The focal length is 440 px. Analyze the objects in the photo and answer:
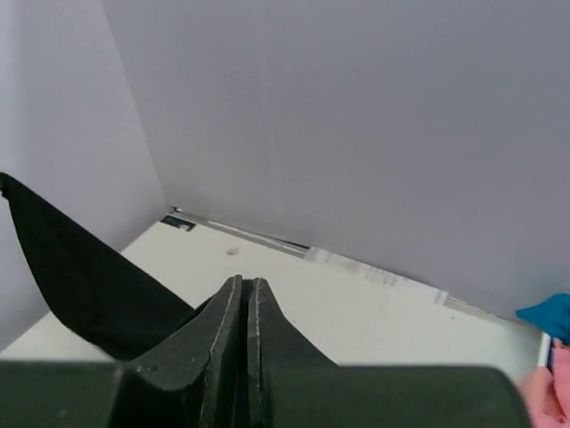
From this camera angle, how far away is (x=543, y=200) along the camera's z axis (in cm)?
69.6

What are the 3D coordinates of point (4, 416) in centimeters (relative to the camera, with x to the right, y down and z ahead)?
(-2.0, 1.5, 3.0)

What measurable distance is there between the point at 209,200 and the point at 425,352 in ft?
2.14

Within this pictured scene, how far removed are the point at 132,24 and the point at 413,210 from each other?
0.70m

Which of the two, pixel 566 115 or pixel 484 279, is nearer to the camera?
pixel 566 115

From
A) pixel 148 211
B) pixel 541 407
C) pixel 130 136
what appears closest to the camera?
pixel 541 407

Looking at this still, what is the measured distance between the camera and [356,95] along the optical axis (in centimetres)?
76.5

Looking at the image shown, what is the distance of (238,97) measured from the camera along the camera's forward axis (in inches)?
35.48

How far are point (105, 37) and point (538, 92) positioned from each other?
0.85 metres

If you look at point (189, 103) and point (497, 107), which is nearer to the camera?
point (497, 107)

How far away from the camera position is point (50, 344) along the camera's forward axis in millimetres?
871

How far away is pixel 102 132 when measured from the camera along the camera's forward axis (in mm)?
1009

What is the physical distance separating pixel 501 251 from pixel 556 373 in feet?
0.71

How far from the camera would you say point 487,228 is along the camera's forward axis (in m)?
0.78

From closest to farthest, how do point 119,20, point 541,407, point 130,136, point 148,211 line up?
point 541,407
point 119,20
point 130,136
point 148,211

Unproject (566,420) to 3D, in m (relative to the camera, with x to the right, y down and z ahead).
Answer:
(0.401, 0.295, 0.616)

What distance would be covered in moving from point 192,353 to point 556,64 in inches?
26.27

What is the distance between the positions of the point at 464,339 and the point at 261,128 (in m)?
0.57

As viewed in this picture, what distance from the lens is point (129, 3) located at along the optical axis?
0.91 meters

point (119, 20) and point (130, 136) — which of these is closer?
point (119, 20)

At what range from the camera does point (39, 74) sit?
856 mm

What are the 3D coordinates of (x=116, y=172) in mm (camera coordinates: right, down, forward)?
(-421, -104, 1074)

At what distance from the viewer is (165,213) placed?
1.25 m
